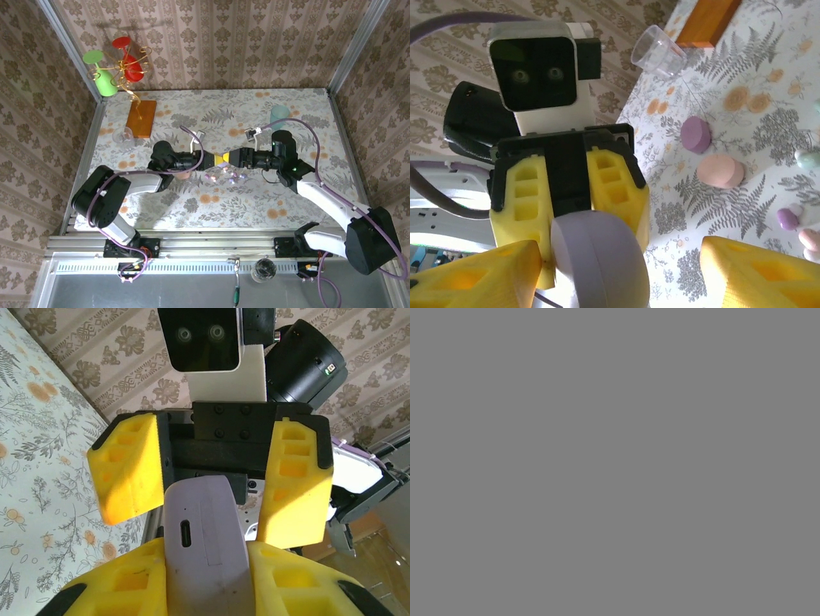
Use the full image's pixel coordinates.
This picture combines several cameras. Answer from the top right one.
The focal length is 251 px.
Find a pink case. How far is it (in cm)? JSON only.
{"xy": [720, 172], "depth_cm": 30.9}
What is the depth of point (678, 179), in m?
0.406
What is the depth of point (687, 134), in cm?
39.0
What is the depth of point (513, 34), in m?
0.116
